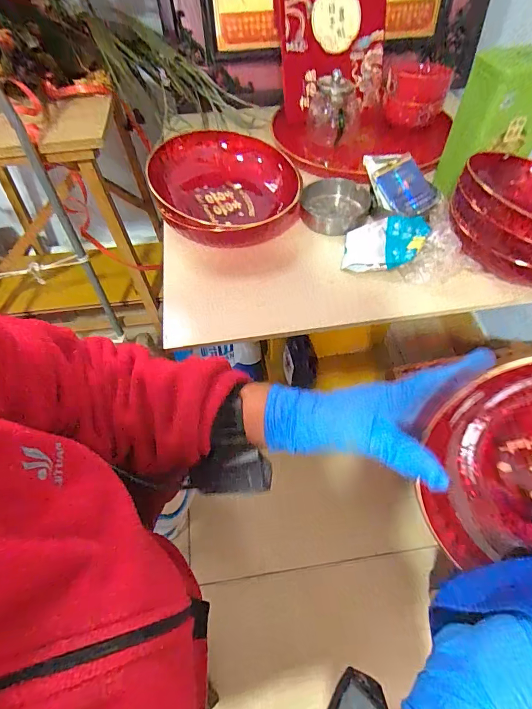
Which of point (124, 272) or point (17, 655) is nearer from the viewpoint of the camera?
point (17, 655)

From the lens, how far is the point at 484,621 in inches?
10.90

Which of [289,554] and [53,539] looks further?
[289,554]

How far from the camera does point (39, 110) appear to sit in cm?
63.5

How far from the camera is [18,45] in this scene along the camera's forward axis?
2.145 ft

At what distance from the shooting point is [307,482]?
34.77 inches

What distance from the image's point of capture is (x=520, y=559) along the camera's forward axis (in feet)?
0.99

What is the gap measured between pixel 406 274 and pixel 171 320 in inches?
15.15

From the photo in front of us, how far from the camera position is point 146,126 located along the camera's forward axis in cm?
78.6

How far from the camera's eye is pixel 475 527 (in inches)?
13.18

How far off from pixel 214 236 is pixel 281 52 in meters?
0.46

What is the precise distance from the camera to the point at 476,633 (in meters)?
0.27

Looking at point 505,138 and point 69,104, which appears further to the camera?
point 69,104

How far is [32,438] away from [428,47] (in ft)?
3.14

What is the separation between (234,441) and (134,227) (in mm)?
955

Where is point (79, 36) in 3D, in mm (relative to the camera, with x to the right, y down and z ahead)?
(-307, -523, 636)

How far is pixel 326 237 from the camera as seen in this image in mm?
535

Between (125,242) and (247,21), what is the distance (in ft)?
1.48

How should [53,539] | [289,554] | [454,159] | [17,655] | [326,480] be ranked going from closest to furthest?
[17,655], [53,539], [454,159], [289,554], [326,480]

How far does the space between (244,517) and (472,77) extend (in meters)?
0.85

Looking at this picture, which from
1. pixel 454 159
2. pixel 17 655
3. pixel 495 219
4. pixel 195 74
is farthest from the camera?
pixel 195 74

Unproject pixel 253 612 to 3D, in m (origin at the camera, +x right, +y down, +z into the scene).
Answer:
(-0.024, 0.494, 0.739)

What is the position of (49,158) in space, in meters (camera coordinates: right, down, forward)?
(-0.340, -0.308, 0.607)
